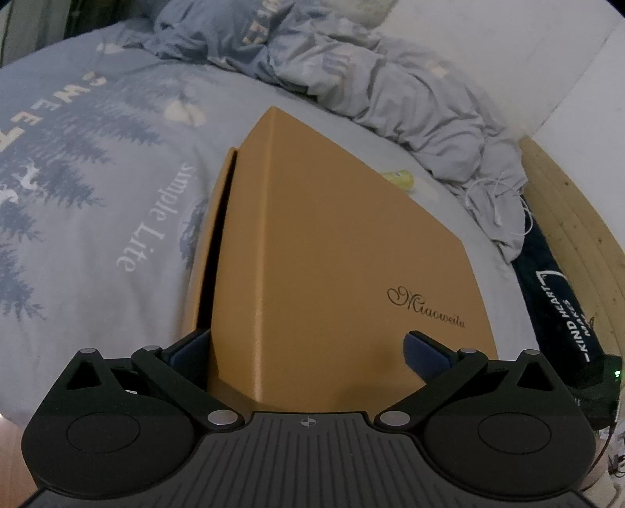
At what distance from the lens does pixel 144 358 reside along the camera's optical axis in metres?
0.081

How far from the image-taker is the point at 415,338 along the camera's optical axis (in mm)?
125

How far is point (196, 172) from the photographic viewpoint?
36.7 cm

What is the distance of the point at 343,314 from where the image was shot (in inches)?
5.39

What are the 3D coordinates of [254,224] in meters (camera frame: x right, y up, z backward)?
(-0.026, 0.018, -0.136)

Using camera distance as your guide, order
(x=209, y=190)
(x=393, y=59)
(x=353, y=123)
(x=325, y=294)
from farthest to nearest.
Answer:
(x=393, y=59)
(x=353, y=123)
(x=209, y=190)
(x=325, y=294)

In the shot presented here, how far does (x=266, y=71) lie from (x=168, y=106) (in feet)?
1.217

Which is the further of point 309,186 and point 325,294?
point 309,186

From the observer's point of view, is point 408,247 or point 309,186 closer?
point 309,186

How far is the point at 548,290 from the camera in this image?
0.721 m

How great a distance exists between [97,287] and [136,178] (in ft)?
0.526

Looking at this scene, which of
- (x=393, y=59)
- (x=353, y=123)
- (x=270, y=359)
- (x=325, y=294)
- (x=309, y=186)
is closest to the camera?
(x=270, y=359)

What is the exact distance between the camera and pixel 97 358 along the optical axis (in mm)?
73

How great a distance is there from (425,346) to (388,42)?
1331 millimetres

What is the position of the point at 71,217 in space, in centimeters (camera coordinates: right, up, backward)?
(-26.0, 4.8, -23.9)

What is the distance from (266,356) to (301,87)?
78.0 centimetres

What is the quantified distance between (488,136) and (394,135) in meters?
0.509

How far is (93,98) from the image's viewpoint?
352 mm

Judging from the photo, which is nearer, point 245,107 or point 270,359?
point 270,359

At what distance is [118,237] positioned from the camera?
260 millimetres

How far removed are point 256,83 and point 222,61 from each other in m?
0.115

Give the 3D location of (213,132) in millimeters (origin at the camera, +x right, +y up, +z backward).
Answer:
(-163, 221, -446)

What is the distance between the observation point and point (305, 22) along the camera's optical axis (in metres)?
0.731
